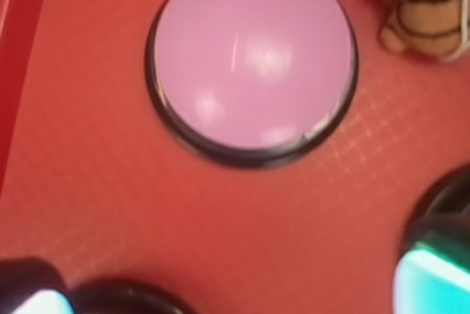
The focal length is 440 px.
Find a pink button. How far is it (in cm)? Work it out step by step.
Position in the image: (252, 46)
Endpoints: (149, 60), (356, 60)
Size in pixels = 356 − 149 = 207 px
Real size ≈ 7.3 cm
Depth = focal length × real size / size in pixels = 440 × 7.3 / 207 = 15.5 cm
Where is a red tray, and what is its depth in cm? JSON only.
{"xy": [70, 174], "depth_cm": 18.3}
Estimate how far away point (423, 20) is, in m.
0.16
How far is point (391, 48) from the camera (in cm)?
17.8
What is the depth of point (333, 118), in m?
0.15
